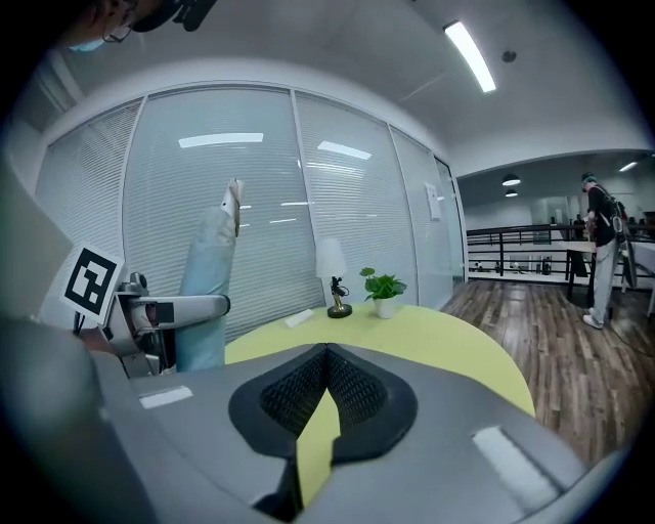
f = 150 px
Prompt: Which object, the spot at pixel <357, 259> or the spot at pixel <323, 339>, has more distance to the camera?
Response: The spot at pixel <357, 259> lies farther out.

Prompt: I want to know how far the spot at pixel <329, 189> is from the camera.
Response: Around 1.011 m.

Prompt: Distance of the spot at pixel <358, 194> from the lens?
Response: It's about 1.138 m away.

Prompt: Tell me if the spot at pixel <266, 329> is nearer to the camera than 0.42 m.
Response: no

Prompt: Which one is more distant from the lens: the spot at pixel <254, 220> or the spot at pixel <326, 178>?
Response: That would be the spot at pixel <326, 178>.

